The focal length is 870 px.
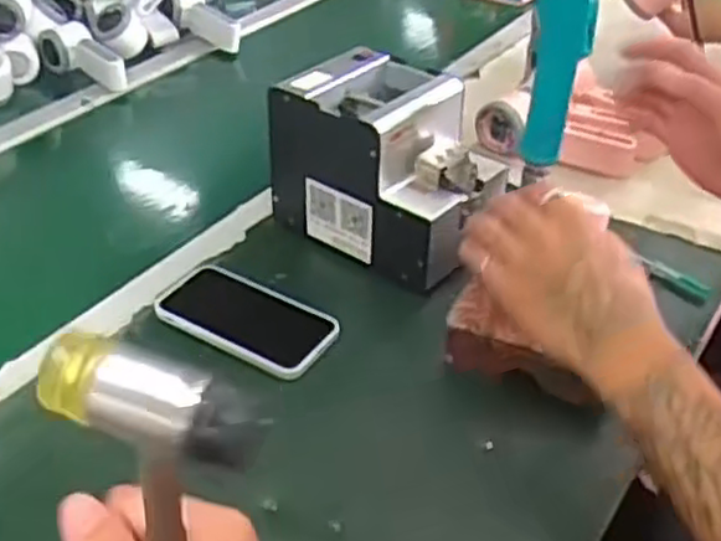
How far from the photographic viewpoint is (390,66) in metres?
0.820

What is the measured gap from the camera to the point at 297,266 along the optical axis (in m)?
0.794

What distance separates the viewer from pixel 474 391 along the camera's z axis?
690mm

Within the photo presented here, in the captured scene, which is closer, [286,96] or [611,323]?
[611,323]

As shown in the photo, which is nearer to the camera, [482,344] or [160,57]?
[482,344]

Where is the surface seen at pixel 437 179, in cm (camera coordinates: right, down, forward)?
(6.5, -7.8, 73.9)

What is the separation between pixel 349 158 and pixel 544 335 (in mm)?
248

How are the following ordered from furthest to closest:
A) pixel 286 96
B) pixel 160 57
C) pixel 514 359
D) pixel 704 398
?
pixel 160 57
pixel 286 96
pixel 514 359
pixel 704 398

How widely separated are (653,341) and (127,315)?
414mm

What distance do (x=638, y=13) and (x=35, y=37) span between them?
760 mm

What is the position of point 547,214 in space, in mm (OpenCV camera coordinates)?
(125, -38, 579)

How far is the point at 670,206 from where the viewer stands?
2.882 feet

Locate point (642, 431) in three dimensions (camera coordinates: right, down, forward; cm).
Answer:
(16.4, 9.4, 50.6)

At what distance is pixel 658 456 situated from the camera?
1.636 feet

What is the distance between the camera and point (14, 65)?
43.33 inches

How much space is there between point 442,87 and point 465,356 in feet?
0.804

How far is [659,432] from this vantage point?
499 millimetres

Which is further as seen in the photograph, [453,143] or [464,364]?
[453,143]

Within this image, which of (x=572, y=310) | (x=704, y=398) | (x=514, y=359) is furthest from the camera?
(x=514, y=359)

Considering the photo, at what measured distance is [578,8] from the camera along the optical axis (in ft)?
2.229

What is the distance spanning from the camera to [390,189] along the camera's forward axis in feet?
2.429

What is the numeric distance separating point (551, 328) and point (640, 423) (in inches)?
3.38

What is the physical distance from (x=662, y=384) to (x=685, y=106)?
271mm
